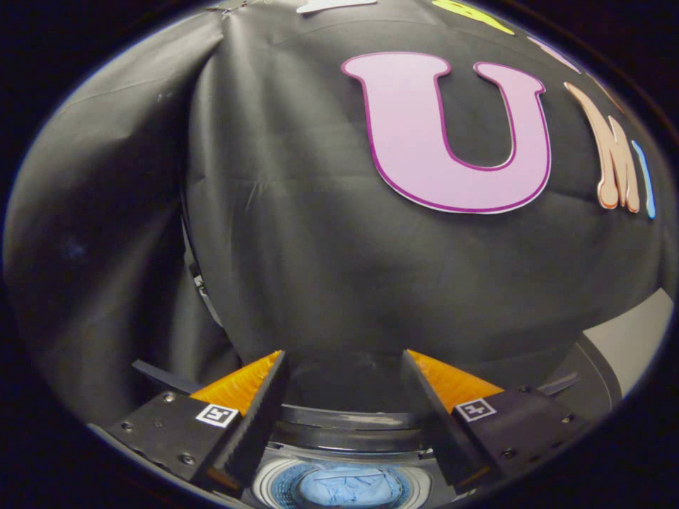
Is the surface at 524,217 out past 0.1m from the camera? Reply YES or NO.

YES

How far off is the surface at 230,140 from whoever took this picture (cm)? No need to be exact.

approximately 22cm

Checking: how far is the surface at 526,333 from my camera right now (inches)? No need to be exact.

approximately 10in

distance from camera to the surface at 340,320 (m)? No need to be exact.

approximately 0.29m

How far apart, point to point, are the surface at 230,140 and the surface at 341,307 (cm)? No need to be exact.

approximately 28cm

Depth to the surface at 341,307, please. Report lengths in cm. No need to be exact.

approximately 29cm

